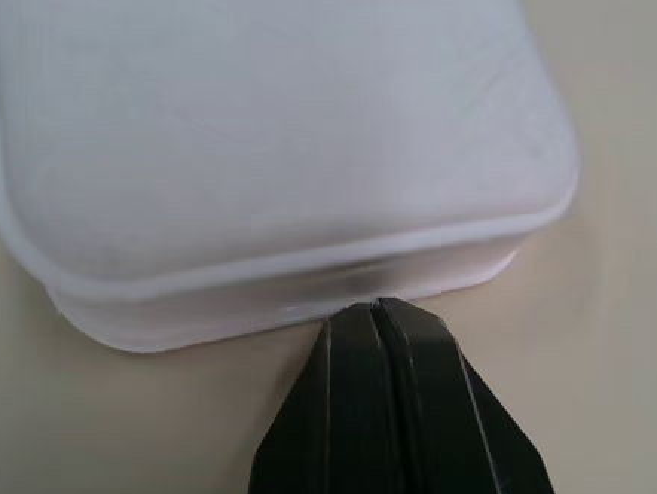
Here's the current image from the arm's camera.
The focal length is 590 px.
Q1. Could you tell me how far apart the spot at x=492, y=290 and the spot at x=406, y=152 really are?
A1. 35mm

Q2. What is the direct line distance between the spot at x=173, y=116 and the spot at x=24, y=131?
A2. 20mm

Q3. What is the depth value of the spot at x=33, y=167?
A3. 78mm

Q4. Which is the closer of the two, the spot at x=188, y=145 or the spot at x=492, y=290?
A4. the spot at x=188, y=145

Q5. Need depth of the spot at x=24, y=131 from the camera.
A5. 81mm

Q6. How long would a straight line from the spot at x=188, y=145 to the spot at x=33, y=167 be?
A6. 20mm

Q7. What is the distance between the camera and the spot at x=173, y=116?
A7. 84mm

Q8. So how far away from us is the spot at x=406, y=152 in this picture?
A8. 87mm

